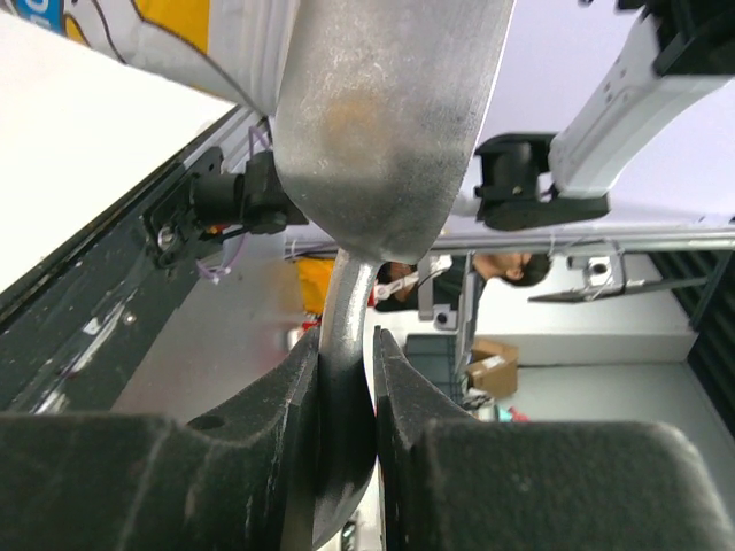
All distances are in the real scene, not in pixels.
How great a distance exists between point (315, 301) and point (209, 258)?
18.51 inches

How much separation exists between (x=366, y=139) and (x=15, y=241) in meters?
0.333

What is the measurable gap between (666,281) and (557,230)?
199 millimetres

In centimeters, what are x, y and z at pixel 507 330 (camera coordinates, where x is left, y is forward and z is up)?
(-102.0, 335.6, -36.6)

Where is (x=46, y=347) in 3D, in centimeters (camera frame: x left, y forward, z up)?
(24.5, 33.6, -5.0)

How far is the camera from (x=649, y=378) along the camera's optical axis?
3.366 metres

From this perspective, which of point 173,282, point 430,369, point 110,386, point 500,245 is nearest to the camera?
point 110,386

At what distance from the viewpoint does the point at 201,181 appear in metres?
0.532

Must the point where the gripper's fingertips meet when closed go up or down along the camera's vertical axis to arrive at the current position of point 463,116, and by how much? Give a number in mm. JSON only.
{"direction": "up", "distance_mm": 51}

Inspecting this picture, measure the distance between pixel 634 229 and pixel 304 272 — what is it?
664mm

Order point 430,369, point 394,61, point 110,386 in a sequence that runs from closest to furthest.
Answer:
point 394,61
point 110,386
point 430,369

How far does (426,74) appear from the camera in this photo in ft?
0.278

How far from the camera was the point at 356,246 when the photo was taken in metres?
0.105

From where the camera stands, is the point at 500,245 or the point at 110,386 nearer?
the point at 110,386

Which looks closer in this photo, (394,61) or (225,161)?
(394,61)

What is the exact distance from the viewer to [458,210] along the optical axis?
486 millimetres

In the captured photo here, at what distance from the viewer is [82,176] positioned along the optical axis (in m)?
0.372

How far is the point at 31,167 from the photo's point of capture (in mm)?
324

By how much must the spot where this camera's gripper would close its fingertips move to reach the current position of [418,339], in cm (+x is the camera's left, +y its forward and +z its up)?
(-35.6, 312.2, -40.3)

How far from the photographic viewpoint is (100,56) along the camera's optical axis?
0.395 m

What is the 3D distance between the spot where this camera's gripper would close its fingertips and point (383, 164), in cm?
7.4

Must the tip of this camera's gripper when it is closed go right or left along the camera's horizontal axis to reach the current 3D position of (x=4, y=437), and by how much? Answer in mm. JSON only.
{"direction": "left", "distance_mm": 21}

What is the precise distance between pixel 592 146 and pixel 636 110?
57 mm

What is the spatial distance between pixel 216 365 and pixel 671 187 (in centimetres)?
82.1

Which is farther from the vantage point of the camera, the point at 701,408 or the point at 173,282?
the point at 701,408

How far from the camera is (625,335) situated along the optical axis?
3.267 meters

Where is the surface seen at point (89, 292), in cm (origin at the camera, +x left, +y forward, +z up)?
(24.0, 38.0, -0.9)
